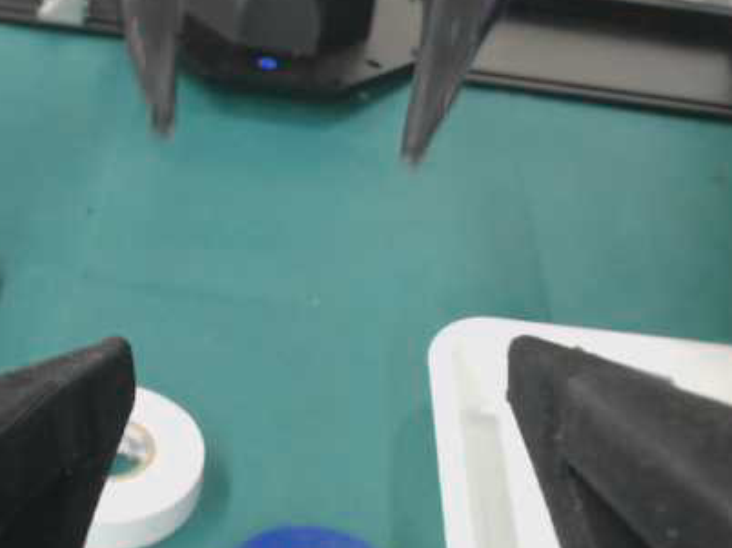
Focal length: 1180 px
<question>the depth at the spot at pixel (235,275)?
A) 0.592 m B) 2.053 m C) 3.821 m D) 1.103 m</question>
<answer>A</answer>
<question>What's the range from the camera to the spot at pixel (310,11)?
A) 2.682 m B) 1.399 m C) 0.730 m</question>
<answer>C</answer>
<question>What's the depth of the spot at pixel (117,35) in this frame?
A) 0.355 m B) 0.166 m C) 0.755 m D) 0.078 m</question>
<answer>C</answer>
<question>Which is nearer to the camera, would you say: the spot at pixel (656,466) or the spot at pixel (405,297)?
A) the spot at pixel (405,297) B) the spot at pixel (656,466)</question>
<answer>B</answer>
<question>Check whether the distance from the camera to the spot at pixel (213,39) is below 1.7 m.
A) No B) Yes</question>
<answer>B</answer>
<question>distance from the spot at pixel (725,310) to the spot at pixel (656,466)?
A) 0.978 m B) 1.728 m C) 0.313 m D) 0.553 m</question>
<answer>D</answer>
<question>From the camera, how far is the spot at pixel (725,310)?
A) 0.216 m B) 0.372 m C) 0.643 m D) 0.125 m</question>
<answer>C</answer>
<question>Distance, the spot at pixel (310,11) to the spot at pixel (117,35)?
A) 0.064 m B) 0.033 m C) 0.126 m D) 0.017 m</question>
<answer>C</answer>
